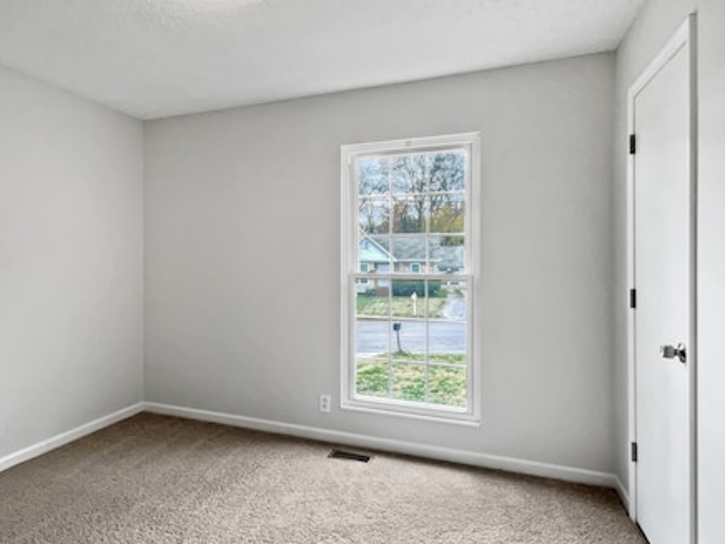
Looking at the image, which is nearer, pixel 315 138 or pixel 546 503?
pixel 546 503

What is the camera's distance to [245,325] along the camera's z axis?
12.1 feet

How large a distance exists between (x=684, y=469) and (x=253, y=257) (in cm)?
282

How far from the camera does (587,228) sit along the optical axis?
298 cm

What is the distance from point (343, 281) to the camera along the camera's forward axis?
3.46m

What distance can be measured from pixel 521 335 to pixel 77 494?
2.75m

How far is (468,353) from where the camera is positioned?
3.22 meters

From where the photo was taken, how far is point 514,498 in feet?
9.00

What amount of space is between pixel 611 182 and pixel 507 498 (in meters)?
1.87

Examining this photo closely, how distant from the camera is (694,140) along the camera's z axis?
1.83m

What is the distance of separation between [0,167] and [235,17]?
177cm

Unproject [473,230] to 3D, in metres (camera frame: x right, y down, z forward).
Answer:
(0.69, -0.26, 3.21)

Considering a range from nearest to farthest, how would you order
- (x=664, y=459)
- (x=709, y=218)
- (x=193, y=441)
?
(x=709, y=218) < (x=664, y=459) < (x=193, y=441)

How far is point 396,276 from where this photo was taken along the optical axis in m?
3.37

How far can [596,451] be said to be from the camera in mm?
2974

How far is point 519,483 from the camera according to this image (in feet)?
9.63

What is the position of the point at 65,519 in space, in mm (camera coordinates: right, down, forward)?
(-1505, 1254, 2284)

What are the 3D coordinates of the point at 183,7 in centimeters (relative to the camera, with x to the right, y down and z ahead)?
(-85, -125, 224)

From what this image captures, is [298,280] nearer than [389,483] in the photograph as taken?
No

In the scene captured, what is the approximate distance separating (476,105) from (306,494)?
2563 millimetres

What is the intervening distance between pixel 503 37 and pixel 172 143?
2.62 metres

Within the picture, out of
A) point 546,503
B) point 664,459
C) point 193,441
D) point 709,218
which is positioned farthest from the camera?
point 193,441
